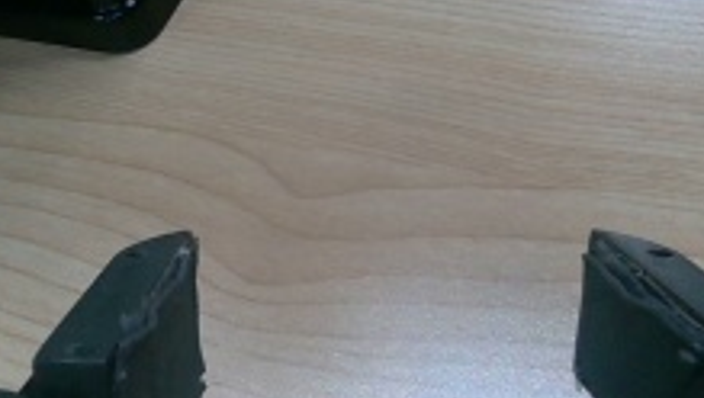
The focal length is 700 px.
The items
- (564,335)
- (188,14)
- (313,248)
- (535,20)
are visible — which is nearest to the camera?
(564,335)

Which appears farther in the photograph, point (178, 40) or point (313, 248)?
point (178, 40)

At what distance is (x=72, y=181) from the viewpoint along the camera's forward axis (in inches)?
7.47

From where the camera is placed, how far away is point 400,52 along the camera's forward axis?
0.641 feet

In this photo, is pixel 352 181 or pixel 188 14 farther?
pixel 188 14

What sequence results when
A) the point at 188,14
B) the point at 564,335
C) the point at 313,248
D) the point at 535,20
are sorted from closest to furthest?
the point at 564,335 < the point at 313,248 < the point at 535,20 < the point at 188,14

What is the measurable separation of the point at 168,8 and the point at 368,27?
0.063 m

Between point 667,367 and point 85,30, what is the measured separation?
19.0 cm

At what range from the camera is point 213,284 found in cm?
16.6

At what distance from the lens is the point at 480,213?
0.165 m

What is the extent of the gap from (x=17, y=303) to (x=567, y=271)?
0.434ft

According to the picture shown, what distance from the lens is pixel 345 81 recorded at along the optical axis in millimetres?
193

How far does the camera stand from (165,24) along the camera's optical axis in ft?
0.709

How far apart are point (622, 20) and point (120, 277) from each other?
0.506 ft

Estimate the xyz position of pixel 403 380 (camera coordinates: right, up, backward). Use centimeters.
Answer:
(1.1, -3.8, -14.6)

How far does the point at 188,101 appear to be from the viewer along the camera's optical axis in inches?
7.81

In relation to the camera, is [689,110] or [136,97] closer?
[689,110]

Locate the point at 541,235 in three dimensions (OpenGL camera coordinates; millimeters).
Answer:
(43, -9, -159)

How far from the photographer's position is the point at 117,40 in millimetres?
211

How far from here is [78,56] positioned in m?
0.216

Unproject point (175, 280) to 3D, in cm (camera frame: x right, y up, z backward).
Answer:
(-2.2, -1.0, -8.8)

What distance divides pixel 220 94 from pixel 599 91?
0.331 feet
